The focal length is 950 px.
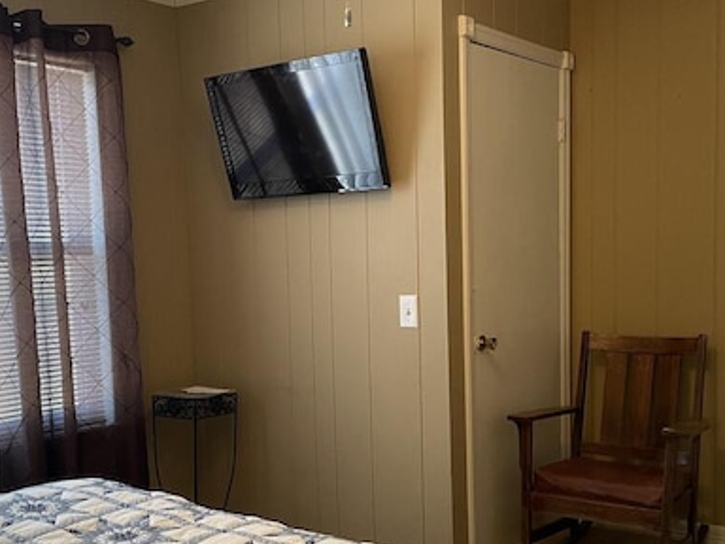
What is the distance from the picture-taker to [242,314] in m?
4.07

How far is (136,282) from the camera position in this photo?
394 cm

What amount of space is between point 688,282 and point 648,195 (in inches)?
15.9

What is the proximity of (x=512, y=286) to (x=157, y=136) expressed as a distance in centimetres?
162

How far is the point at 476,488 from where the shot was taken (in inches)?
143

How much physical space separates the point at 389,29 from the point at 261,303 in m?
1.22

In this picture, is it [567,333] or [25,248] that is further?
[567,333]

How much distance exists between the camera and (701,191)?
4.02 metres

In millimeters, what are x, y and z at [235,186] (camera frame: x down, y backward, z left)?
(-354, -3962, 529)

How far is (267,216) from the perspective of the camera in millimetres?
3960

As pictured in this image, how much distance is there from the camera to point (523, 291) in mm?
3975

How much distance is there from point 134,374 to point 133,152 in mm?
931

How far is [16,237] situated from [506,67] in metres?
1.98

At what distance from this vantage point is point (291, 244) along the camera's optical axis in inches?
154

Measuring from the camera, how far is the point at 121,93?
150 inches

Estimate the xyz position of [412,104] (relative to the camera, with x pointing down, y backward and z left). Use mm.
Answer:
(-609, -3560, -181)

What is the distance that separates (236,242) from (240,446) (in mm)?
888

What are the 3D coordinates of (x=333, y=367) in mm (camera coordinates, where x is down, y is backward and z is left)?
(384, -3807, 118)

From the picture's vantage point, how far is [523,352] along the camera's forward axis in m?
3.96
